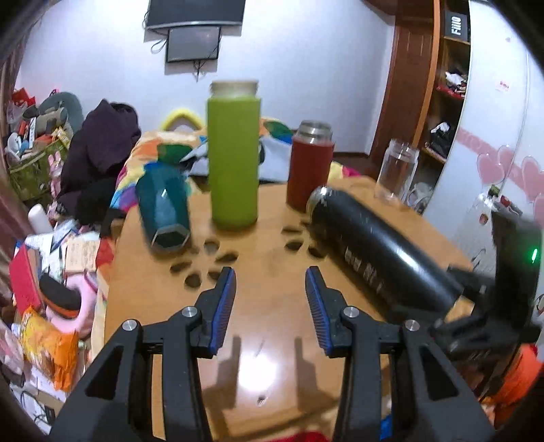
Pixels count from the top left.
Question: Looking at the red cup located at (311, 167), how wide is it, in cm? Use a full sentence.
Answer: A grasp on the red cup located at (311, 167) requires a jaw opening of about 5.8 centimeters.

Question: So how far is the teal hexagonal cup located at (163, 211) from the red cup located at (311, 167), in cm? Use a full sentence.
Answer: The teal hexagonal cup located at (163, 211) and the red cup located at (311, 167) are 19.8 centimeters apart.

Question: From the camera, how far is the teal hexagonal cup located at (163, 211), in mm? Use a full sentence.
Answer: From the viewpoint of this photo, the teal hexagonal cup located at (163, 211) is 207 millimeters away.

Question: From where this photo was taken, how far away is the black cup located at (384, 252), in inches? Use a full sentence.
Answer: The estimated depth of the black cup located at (384, 252) from the camera is 7.0 inches.

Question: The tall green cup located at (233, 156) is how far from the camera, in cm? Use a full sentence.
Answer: The tall green cup located at (233, 156) sits 22.1 centimeters from the camera.

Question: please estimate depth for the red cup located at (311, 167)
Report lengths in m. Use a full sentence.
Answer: Looking through the camera, the red cup located at (311, 167) is about 0.279 meters away.

